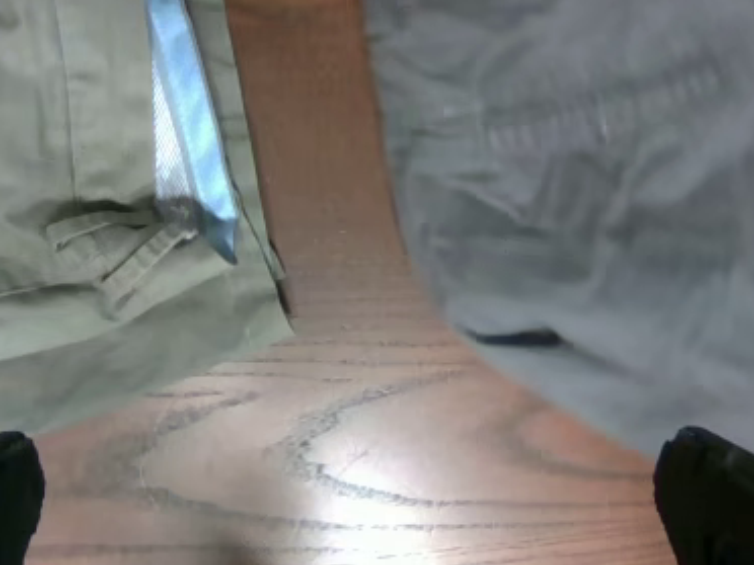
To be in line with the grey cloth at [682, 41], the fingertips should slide 17.2 centimetres to the right.
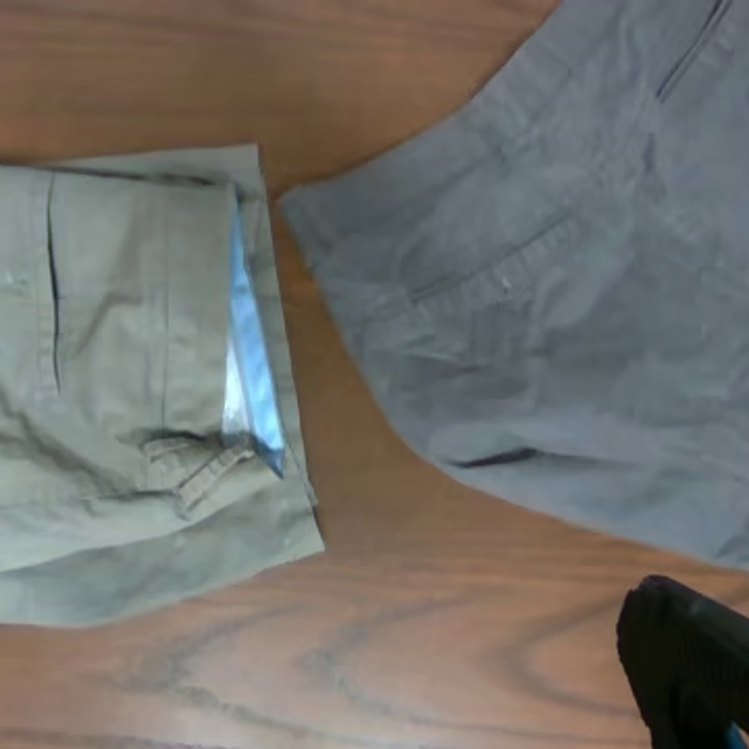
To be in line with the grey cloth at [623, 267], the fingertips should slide 21.1 centimetres to the right.
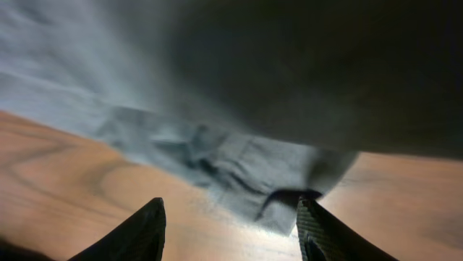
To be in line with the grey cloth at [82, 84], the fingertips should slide 8.4 centimetres to the left.
